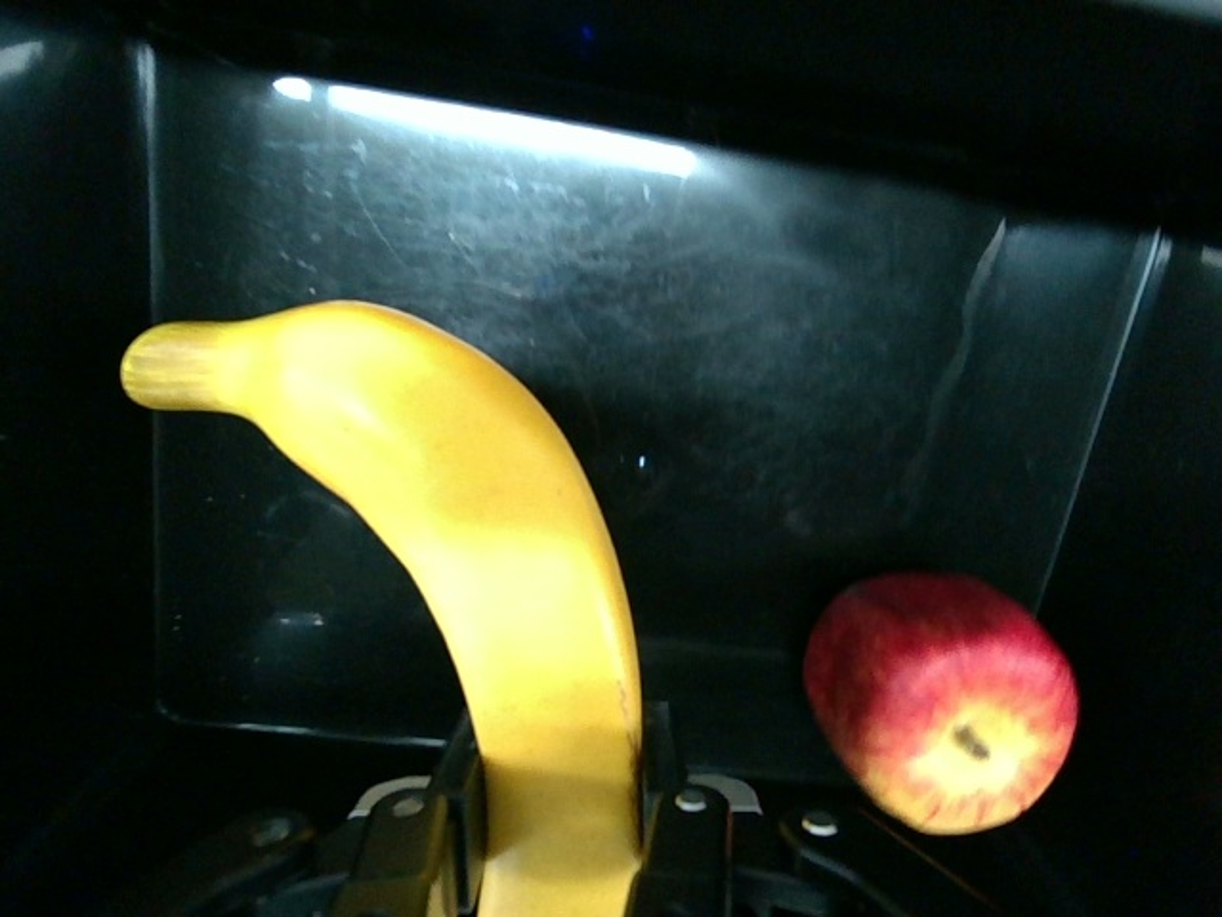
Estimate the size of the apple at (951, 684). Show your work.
Real span ≈ 6.8 cm
Edge pixels: (849, 773), (1031, 616)
Apparent span = sqrt((1031 - 849)^2 + (773 - 616)^2) = 240 px
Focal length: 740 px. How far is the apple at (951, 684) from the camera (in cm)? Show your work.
Depth = focal length * real span / apparent span = 740 * 6.8 / 240 = 21.0 cm
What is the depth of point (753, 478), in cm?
24.4
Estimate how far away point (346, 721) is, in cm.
25.7
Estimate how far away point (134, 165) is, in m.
0.201
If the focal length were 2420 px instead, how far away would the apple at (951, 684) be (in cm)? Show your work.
Depth = focal length * real span / apparent span = 2420 * 6.8 / 240 = 68.6 cm
